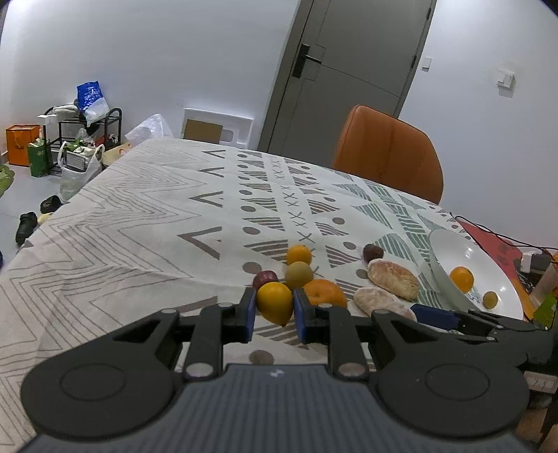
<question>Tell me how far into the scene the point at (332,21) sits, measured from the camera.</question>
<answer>Around 47.2 inches.</answer>
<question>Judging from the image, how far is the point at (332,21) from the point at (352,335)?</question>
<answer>Around 70.7 inches.</answer>
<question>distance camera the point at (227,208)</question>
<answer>Around 12.0 inches.</answer>
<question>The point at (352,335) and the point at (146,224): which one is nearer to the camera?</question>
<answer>The point at (352,335).</answer>
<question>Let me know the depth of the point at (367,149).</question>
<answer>Around 29.5 inches.</answer>
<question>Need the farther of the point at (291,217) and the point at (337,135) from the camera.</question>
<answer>The point at (337,135).</answer>
